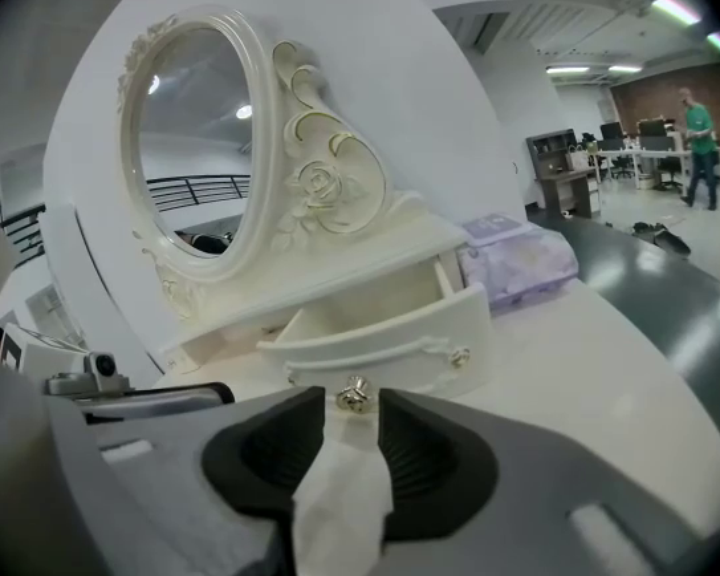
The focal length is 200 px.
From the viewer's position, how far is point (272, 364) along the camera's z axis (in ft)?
0.504

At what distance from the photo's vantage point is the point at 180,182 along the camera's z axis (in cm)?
360.8

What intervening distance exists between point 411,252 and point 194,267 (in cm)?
47.4

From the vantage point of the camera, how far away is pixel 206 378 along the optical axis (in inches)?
12.86

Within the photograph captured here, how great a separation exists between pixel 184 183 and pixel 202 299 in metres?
5.890

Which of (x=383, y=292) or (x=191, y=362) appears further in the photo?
(x=191, y=362)

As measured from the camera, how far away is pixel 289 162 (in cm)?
25.6

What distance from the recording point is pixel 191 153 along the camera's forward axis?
3.194 meters

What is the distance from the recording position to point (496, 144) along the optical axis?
229 millimetres

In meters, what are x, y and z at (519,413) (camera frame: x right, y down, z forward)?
(0.105, 0.081, 0.098)

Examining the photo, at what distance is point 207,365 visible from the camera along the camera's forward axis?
38.0 cm

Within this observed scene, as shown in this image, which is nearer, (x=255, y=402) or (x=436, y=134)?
(x=255, y=402)

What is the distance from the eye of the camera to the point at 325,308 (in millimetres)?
209

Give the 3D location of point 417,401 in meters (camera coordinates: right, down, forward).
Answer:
(0.025, 0.049, 0.079)

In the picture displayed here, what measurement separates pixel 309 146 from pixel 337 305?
22.5 centimetres

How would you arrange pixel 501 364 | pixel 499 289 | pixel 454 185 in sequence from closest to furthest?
pixel 501 364 < pixel 499 289 < pixel 454 185

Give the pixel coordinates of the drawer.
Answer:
(401, 360)

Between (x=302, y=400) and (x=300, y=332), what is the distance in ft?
0.340
